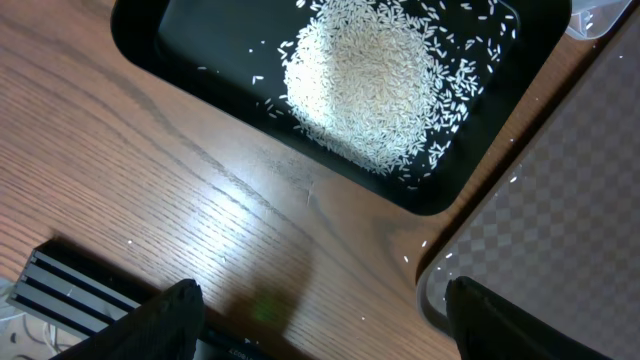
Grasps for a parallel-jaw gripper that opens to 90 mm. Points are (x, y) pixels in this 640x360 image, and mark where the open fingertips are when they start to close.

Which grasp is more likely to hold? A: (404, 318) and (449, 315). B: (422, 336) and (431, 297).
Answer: A

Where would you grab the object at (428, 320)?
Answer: [[403, 319], [451, 312]]

